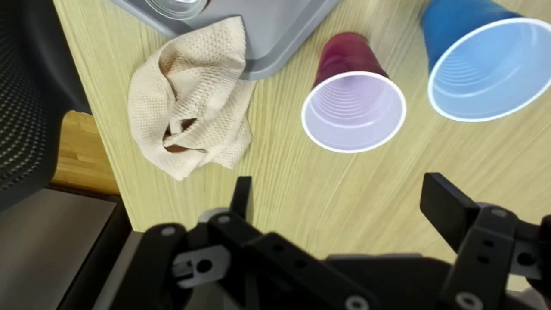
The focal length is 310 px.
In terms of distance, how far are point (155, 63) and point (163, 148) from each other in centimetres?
11.1

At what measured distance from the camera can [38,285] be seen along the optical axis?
1427 mm

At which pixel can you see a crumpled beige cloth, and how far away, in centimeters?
(202, 99), 35.7 centimeters

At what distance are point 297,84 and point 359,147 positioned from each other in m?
0.13

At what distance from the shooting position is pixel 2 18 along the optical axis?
1.876ft

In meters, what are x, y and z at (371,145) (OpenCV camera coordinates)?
(0.092, -0.006, 0.311)

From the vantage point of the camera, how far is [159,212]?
0.65 metres

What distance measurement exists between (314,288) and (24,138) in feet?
2.65

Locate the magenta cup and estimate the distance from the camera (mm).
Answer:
(353,112), 346 mm

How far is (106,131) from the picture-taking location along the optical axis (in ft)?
1.63

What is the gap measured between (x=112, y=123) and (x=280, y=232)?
37.8 centimetres

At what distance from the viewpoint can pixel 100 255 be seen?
1630mm

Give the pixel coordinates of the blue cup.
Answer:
(487,73)

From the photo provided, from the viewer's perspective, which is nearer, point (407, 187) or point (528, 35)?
point (528, 35)

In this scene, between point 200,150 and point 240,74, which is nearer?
point 240,74

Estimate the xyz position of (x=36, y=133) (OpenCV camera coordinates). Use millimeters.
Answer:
(-533, -39, 693)

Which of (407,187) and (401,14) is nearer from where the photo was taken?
(401,14)

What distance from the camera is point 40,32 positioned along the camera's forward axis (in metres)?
0.68

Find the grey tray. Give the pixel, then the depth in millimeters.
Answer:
[276,26], 352 millimeters

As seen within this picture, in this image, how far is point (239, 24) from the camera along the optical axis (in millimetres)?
351

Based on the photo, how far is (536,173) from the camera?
47.3 centimetres
